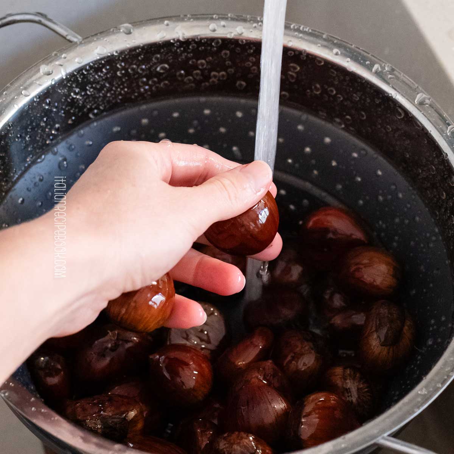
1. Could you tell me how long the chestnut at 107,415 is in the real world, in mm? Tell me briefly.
Maybe 35 mm.
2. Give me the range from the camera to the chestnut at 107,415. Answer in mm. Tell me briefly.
Estimated at 358 mm.
